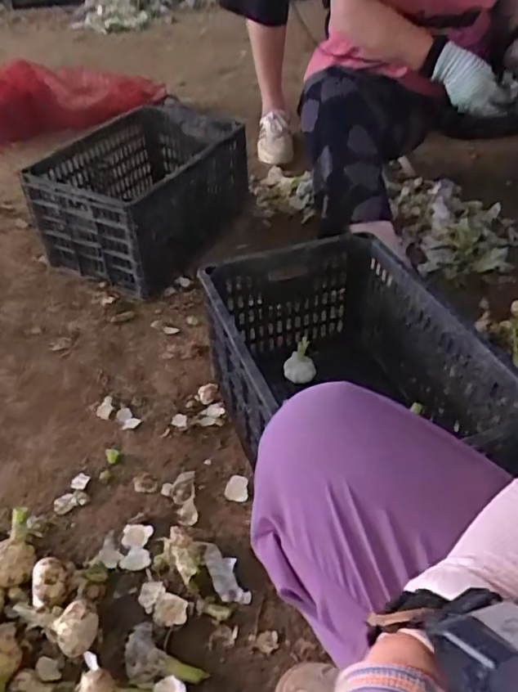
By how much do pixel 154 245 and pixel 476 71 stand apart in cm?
75.9

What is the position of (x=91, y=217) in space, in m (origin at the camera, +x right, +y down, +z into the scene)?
(-0.321, -0.247, 1.036)

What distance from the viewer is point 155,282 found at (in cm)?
114.5

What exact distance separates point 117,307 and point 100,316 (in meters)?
0.042

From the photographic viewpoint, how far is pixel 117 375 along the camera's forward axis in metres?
0.966

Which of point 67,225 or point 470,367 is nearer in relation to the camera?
point 470,367

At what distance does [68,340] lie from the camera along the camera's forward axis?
1026 mm

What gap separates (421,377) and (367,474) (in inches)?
21.76

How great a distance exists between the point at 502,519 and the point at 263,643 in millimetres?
444

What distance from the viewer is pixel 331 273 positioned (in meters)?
0.909

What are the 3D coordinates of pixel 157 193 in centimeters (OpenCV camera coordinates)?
(-21.8, -32.6, 115.6)

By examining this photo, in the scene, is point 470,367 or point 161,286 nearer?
point 470,367

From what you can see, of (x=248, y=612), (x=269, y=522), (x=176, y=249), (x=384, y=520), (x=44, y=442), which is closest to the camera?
(x=384, y=520)

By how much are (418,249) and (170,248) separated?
570mm

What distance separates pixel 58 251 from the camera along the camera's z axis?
1161mm

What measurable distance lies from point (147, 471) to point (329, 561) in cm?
51.8

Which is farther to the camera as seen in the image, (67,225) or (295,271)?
(67,225)

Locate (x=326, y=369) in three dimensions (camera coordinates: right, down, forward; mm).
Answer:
(126, 43, 1008)

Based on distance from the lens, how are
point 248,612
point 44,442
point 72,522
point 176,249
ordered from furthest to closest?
point 176,249 > point 44,442 > point 72,522 > point 248,612

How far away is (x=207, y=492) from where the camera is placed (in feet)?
2.584

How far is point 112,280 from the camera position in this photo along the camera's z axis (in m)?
1.149

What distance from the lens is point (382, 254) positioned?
0.849 metres

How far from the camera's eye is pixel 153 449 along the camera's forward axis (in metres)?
0.849
